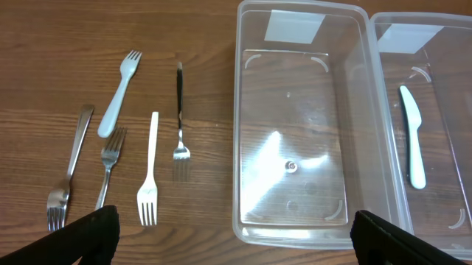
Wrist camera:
How far must I push the gripper forward so the fingertips line up with the white plastic utensil near x=414, y=115 in centimeters? The approach-axis offset between the TCP and the white plastic utensil near x=414, y=115 is 29.4 cm.
Where's the white plastic utensil near x=414, y=115 relative to the claw, left or right? The white plastic utensil near x=414, y=115 lies to the gripper's right.
